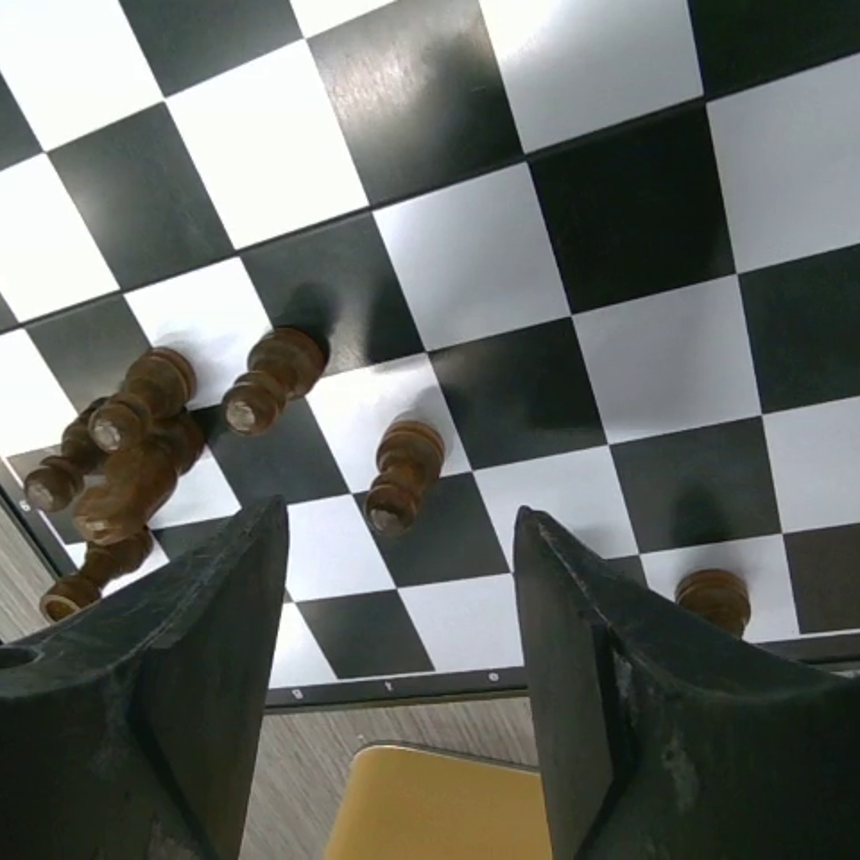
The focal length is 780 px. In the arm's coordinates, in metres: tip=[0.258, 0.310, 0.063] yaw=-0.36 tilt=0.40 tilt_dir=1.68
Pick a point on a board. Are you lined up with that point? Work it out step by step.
Board: pixel (694, 242)
Going straight down, the gripper lands at: (412, 470)
Gap right in the picture ≈ 0.050 m
Gap up in the picture ≈ 0.048 m
Picture right, in the arm's axes = (cos(yaw), sin(yaw)) = (cos(-0.36), sin(-0.36)) = (0.936, -0.352)
Picture up, in the arm's axes = (-sin(yaw), cos(yaw)) = (0.352, 0.936)
Move = gap right × picture right + gap up × picture up = 0.050 × (0.936, -0.352) + 0.048 × (0.352, 0.936) = (0.064, 0.027) m
New position = tip + move = (0.258, 0.310) + (0.064, 0.027) = (0.322, 0.337) m
Distance to move = √(0.064² + 0.027²) = 0.069 m
Lined up (within 0.02 m)? 0.069 ≥ 0.02, so no
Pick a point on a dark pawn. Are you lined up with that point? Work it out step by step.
Dark pawn: pixel (287, 359)
Going straight down, the gripper lands at: (412, 470)
Gap right in the picture ≈ -0.028 m
Gap up in the picture ≈ 0.020 m
Picture right, in the arm's axes = (cos(yaw), sin(yaw)) = (cos(-0.36), sin(-0.36)) = (0.936, -0.352)
Picture up, in the arm's axes = (-sin(yaw), cos(yaw)) = (0.352, 0.936)
Move = gap right × picture right + gap up × picture up = -0.028 × (0.936, -0.352) + 0.020 × (0.352, 0.936) = (-0.019, 0.029) m
New position = tip + move = (0.258, 0.310) + (-0.019, 0.029) = (0.239, 0.339) m
Distance to move = √((-0.019)² + 0.029²) = 0.035 m
Lined up (within 0.02 m)? 0.035 ≥ 0.02, so no
